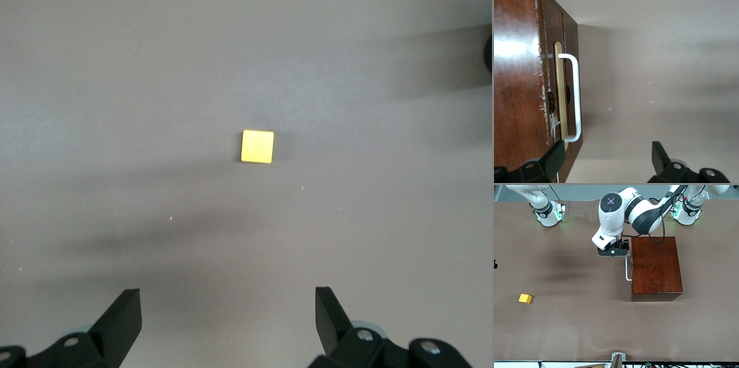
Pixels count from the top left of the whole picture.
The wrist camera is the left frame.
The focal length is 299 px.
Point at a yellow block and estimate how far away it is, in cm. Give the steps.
Position in the image: (257, 146)
Opposite edges: (241, 145), (273, 147)
Size in pixels = sqrt((273 - 241)**2 + (147 - 145)**2) = 32 px
True size ~ 5.3 cm
Distance from the camera = focal length * true size / size in pixels = 299 * 5.3 / 32 = 49.5 cm
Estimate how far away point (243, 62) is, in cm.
49.5
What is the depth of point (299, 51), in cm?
49.0
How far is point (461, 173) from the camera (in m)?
0.520
